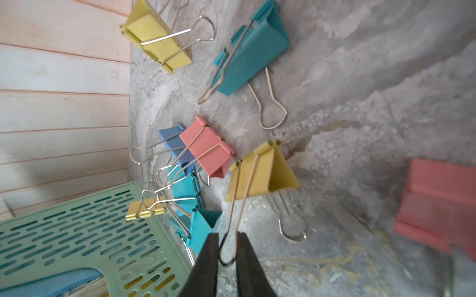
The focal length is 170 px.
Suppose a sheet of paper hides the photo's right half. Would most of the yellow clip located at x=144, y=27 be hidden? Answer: no
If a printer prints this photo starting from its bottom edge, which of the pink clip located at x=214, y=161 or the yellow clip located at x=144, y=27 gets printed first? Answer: the pink clip
